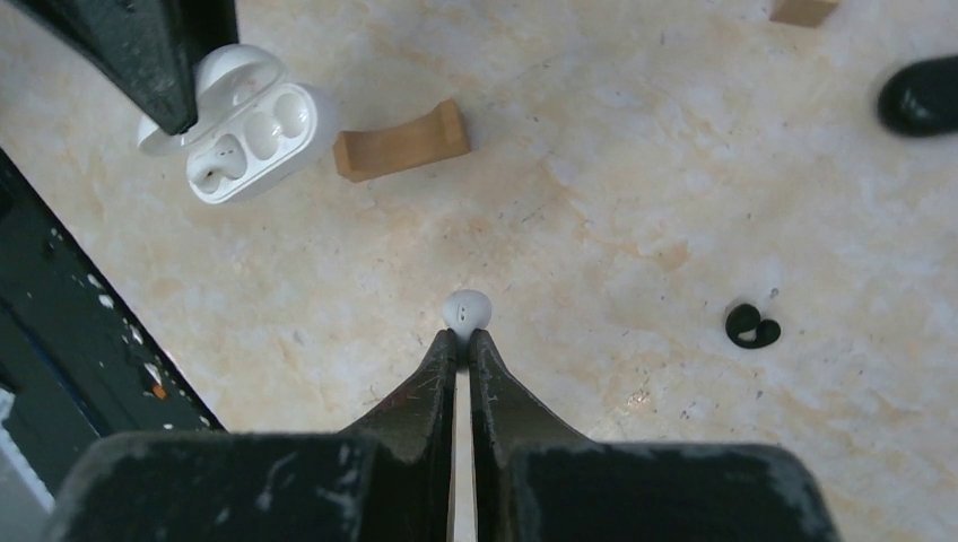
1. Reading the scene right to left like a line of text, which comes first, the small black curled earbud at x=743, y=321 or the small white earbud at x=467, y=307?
the small black curled earbud
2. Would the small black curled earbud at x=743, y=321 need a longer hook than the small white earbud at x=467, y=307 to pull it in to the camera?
yes
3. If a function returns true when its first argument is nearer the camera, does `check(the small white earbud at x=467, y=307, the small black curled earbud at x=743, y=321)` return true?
yes
